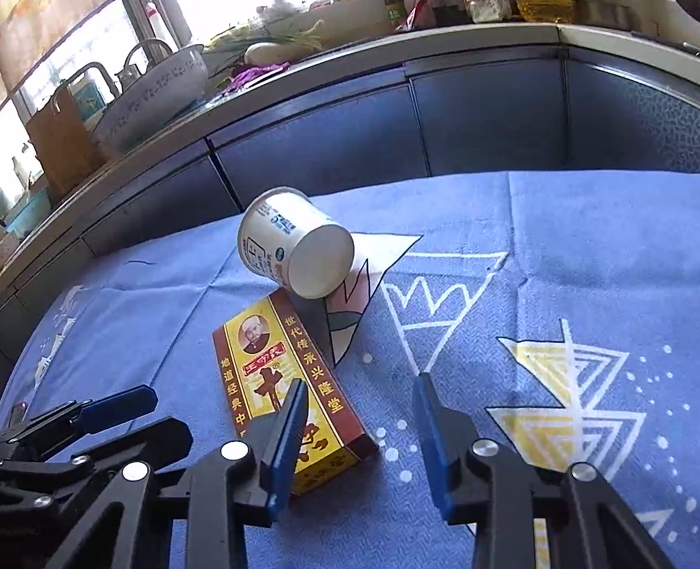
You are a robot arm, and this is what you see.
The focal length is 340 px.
From where the picture was taken, the surface at (640, 336) is about 12.4 centimeters away.
The z-distance from the camera to the surface at (156, 147) is 51.6 centimeters.
From where the picture was taken, the surface at (607, 399) is about 10.9 centimeters away.
The nearer to the camera, of the surface at (637, 388) and the surface at (213, 402), is the surface at (637, 388).
The surface at (177, 151) has a depth from the camera of 53.5 centimeters.
Looking through the camera, the surface at (97, 221) is about 57.2 centimeters away.
As the crow flies, the surface at (97, 221) to the surface at (640, 336) is 84.6 centimeters.
